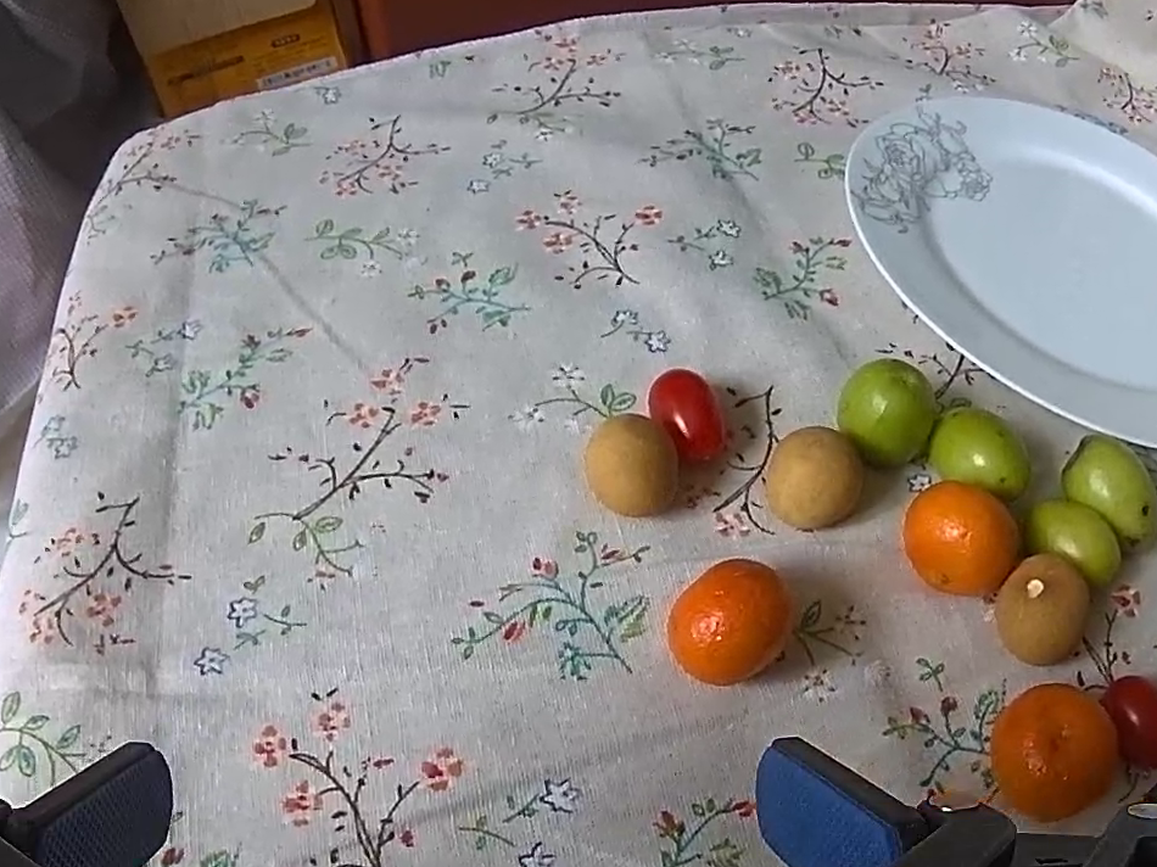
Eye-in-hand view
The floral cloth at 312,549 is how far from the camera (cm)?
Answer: 26.3
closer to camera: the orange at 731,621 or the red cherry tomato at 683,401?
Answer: orange
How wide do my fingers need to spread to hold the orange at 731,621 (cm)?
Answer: 3.2
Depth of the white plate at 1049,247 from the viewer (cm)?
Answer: 29.3
